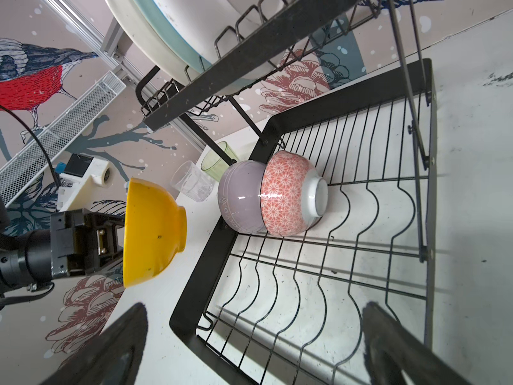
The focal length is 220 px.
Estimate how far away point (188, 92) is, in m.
0.20
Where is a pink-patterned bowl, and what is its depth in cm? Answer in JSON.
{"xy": [288, 193], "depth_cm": 25.2}
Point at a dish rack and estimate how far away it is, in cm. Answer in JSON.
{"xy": [202, 266], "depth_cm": 34.1}
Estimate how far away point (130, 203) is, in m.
0.20
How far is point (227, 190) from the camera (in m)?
0.32
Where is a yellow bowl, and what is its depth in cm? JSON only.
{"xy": [151, 233], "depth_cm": 20.9}
